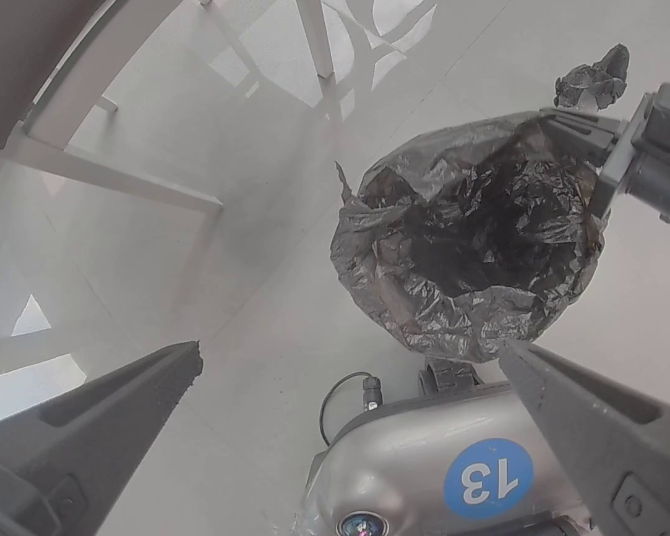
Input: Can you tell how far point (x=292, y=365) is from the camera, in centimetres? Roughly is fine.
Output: Roughly 57cm
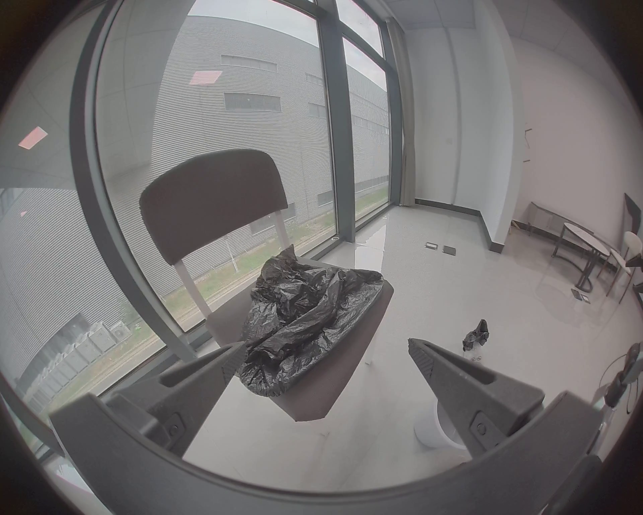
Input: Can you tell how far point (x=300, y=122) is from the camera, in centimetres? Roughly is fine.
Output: Roughly 97cm
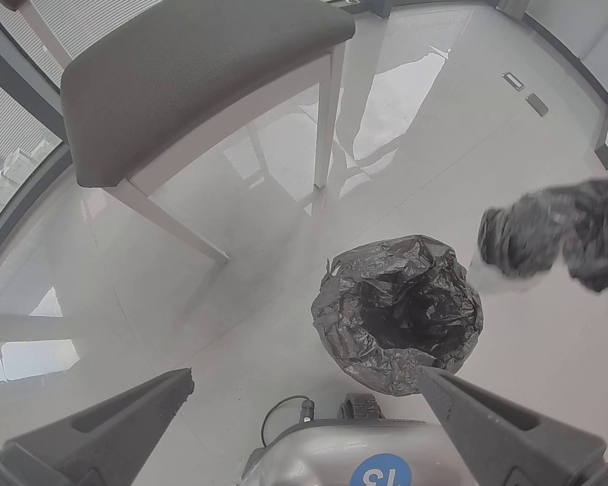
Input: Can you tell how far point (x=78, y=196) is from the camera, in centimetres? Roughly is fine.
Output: Roughly 66cm
